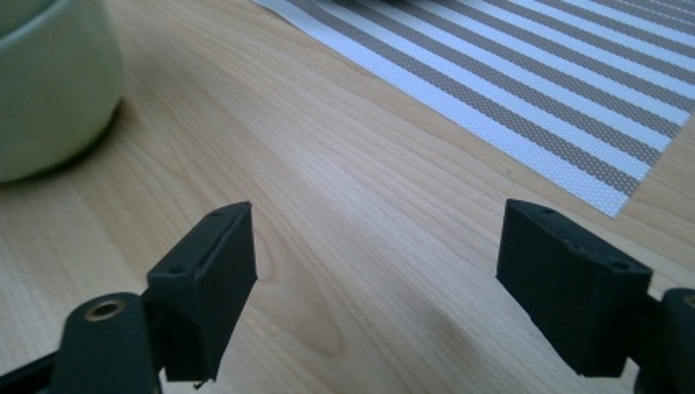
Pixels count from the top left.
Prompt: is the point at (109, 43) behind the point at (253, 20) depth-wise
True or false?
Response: False

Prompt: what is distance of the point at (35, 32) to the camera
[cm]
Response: 11.8

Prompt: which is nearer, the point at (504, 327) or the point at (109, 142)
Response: point at (504, 327)

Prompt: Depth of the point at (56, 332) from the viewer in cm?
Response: 12.4

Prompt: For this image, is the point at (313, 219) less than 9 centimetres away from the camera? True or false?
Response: False

